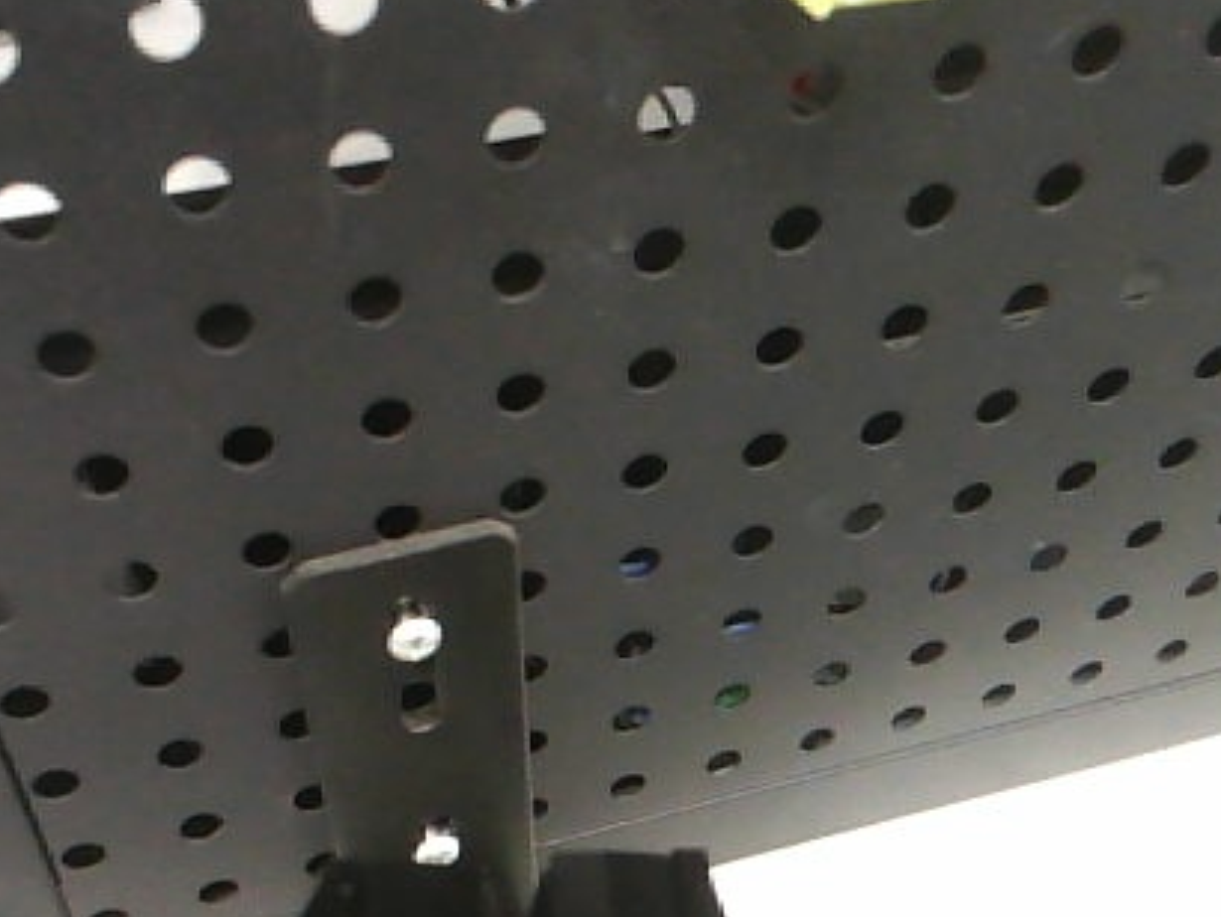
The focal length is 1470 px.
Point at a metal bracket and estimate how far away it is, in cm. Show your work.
Position in the image: (406, 632)
Endpoints: (314, 735), (525, 721)
Apparent span = √((525 − 314)² + (735 − 721)²) = 211 px
True span ≈ 2.9 cm
Distance from the camera = focal length × true span / apparent span = 1470 × 2.9 / 211 = 20.2 cm
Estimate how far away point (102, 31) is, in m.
0.130
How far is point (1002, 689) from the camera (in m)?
0.243
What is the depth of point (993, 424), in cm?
19.4
